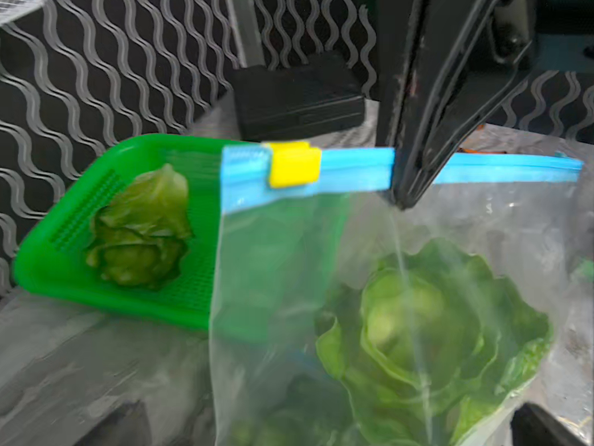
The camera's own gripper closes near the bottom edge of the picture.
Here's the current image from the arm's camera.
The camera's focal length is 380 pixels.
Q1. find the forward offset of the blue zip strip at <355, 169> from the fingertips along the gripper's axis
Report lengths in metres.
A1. 0.043

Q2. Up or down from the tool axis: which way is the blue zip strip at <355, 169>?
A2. up

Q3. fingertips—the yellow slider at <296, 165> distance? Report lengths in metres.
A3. 0.063

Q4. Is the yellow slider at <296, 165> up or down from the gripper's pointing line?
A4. up

